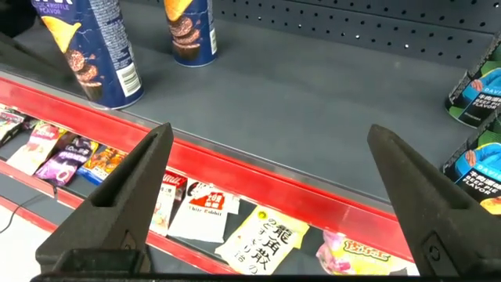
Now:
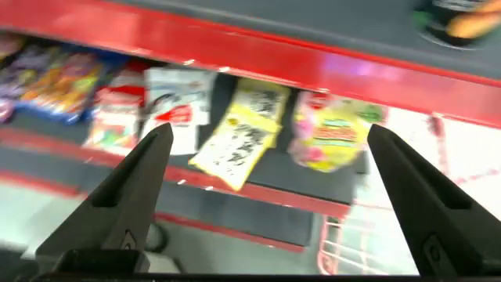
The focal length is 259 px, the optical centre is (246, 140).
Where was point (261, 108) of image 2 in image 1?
hidden
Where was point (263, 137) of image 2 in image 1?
[290, 236]
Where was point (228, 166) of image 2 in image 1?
[252, 263]
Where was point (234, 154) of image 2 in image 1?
[259, 251]
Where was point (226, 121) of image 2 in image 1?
[256, 213]
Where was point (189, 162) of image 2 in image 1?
[216, 251]
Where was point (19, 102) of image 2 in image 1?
[80, 169]
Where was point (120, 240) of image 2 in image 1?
on the gripper
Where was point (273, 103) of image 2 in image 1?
hidden
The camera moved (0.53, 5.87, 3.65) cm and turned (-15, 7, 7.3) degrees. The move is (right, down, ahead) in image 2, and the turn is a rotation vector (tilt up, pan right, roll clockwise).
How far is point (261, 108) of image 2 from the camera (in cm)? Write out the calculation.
Same point in image 1: hidden, so can't triangulate
Depth ≈ 65.3 cm
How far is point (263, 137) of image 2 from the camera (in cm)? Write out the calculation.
Same point in image 1: (290, 236)
Lens distortion: small
Corrected for the turn = (290, 236) rotated by (15, -7, -7.3) degrees = (263, 160)
Parallax in y = 160 - 137 = 23 px
Pixels from centre = 160 - 140 = 20 px
Depth = (focal length × move down - pixels from centre × move ahead) / parallax = (259 × 5.87 - 20 × 3.65) / 23 = (1520.33 - 73) / 23 = 1447.33 / 23 = 62.9 cm
